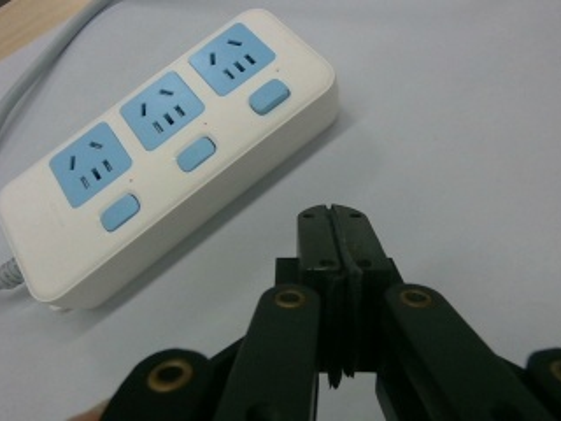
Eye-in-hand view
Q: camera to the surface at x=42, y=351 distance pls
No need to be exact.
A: Approx. 7 inches.
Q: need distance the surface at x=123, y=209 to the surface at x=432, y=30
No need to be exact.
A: Approx. 7 inches.
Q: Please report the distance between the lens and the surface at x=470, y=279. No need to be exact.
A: Approx. 6 inches.
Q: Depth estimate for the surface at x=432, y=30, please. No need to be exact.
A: Approx. 8 inches.
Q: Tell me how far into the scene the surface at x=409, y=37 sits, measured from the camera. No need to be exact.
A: Approx. 8 inches.
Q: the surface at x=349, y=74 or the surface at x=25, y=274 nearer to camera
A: The surface at x=25, y=274.
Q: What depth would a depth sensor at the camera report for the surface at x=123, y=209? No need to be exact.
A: Approx. 7 inches.
